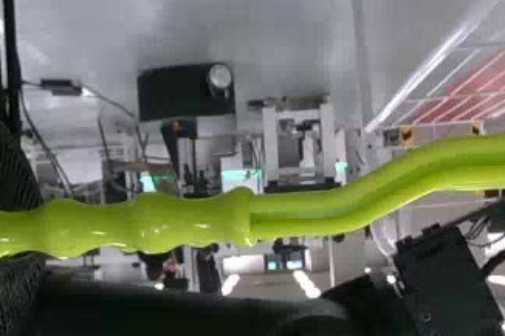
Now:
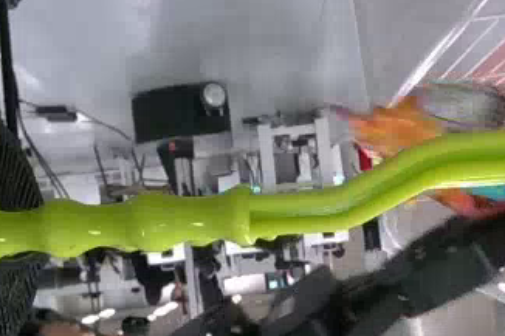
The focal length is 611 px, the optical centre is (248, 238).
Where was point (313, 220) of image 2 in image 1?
moved
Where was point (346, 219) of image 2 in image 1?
moved
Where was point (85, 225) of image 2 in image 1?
moved
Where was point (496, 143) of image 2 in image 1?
moved
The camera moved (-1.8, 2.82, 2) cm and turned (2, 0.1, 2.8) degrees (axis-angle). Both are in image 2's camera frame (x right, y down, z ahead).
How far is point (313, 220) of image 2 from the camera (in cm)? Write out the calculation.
In image 1: it moved, so can't triangulate
Depth ≈ 16.3 cm
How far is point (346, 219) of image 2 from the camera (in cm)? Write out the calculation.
In image 1: it moved, so can't triangulate
Depth ≈ 16.3 cm
